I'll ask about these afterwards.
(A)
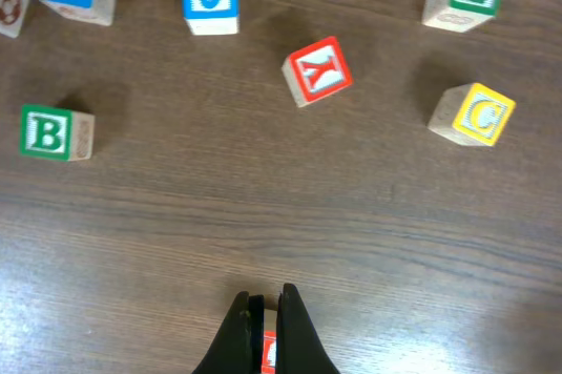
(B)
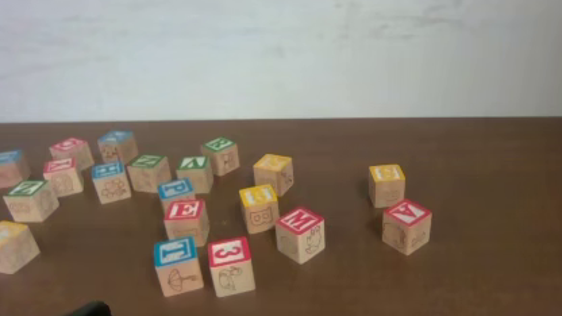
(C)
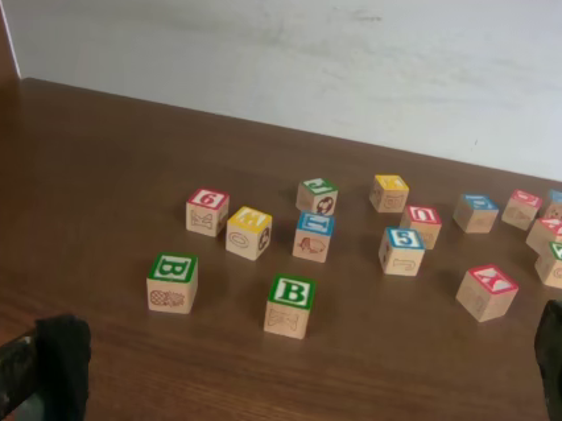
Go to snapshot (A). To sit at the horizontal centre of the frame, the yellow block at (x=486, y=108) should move left.
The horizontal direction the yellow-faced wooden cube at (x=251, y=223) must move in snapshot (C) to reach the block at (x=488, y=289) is right.
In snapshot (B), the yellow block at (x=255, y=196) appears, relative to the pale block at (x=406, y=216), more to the left.
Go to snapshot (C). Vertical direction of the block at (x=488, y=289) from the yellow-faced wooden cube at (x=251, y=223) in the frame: down
